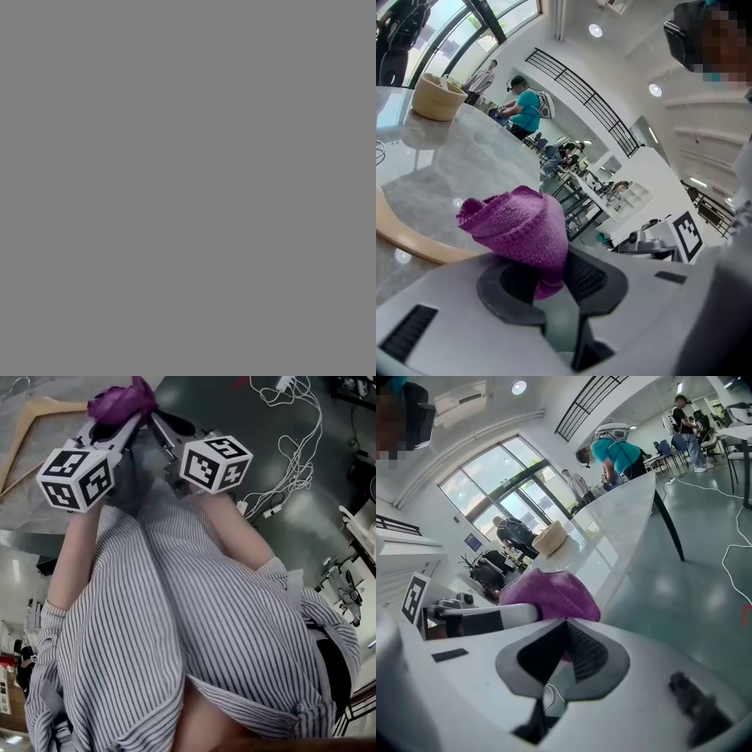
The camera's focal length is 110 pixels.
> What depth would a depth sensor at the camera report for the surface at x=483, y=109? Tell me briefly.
Roughly 110.0 inches from the viewpoint.
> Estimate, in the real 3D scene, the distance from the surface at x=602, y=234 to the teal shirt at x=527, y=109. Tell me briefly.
About 153.3 inches, straight-line.
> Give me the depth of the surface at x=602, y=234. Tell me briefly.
Estimated at 138.9 inches.
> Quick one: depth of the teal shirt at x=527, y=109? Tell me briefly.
About 48.6 inches.
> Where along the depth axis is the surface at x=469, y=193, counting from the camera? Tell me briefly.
About 5.4 inches.
